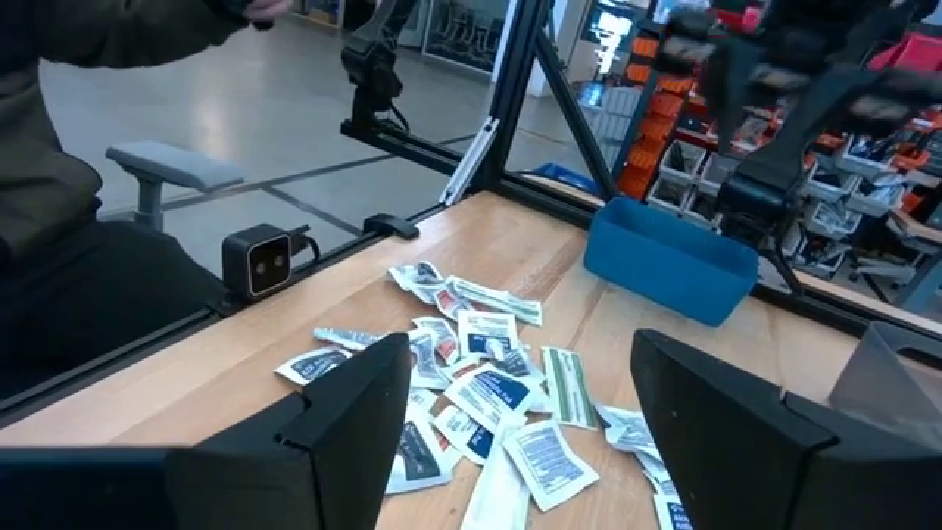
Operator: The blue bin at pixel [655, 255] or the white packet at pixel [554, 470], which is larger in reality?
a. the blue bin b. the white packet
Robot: a
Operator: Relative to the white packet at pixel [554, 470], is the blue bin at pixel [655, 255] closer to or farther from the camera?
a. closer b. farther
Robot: b
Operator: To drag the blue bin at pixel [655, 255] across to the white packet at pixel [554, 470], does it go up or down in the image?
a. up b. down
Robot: b
